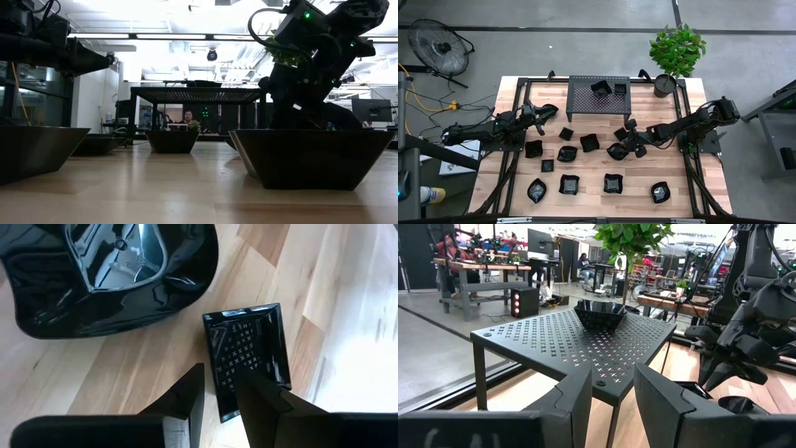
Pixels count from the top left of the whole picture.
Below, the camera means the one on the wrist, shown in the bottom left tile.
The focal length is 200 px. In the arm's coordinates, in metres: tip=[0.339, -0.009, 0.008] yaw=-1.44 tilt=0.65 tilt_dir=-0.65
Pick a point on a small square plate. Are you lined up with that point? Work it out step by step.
Small square plate: pixel (249, 358)
Spot straight below the gripper: (210, 368)
Gap right in the image ≈ 0.030 m
Gap up in the image ≈ 0.005 m
Image right, in the arm's axes = (cos(yaw), sin(yaw)) = (cos(-1.44), sin(-1.44)) = (0.130, -0.991)
Image up, in the arm's axes = (-sin(yaw), cos(yaw)) = (0.991, 0.130)
Move = gap right × image right + gap up × image up = 0.030 × (0.130, -0.991) + 0.005 × (0.991, 0.130) = (0.009, -0.029) m
Goal = tip + move = (0.339, -0.009) + (0.009, -0.029) = (0.348, -0.038) m
Distance to move = √(0.009² + (-0.029)²) = 0.030 m
Lined up (within 0.02 m)? 0.030 ≥ 0.02, so no
